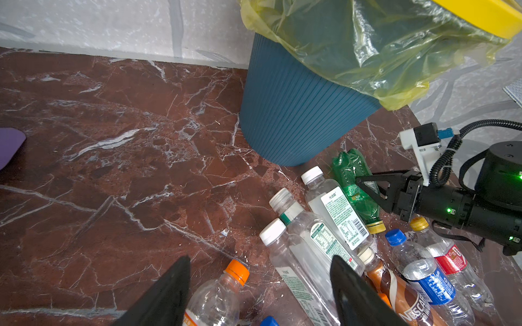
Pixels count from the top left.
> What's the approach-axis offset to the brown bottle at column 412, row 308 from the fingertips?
0.092 m
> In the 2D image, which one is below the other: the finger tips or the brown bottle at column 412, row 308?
the brown bottle at column 412, row 308
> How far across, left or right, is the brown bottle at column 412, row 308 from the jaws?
0.234 m right
